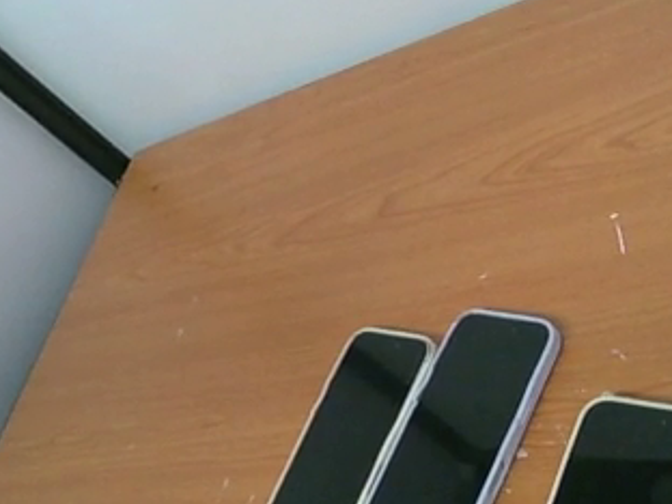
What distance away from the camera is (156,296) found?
79.2 centimetres

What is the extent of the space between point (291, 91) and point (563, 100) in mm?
336

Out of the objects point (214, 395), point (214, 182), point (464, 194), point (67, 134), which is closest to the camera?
point (464, 194)

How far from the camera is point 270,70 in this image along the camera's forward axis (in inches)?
34.52

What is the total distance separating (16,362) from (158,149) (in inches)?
11.33

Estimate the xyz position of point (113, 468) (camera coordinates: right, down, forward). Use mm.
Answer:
(-180, 175, 677)

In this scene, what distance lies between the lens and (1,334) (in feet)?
3.048

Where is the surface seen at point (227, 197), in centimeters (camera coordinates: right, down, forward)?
(-10.5, -5.2, 82.2)

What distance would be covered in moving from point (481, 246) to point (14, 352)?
595 mm

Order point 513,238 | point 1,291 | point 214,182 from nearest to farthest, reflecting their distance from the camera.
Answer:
1. point 513,238
2. point 214,182
3. point 1,291

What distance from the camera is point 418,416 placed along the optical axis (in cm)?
50.1

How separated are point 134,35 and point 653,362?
2.127ft

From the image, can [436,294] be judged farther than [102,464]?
No

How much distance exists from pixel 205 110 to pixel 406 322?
0.473 metres

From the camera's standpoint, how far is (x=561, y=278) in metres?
0.513

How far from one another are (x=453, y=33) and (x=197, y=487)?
441 mm

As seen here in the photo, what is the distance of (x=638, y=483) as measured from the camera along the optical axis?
0.395 meters

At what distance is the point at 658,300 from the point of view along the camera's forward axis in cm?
46.3

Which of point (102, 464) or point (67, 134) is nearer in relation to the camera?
point (102, 464)

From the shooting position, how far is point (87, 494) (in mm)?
675

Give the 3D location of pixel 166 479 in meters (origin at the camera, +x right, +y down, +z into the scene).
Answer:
(-0.127, 0.171, 0.628)

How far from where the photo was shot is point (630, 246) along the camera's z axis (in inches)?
19.53

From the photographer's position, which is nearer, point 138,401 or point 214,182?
point 138,401
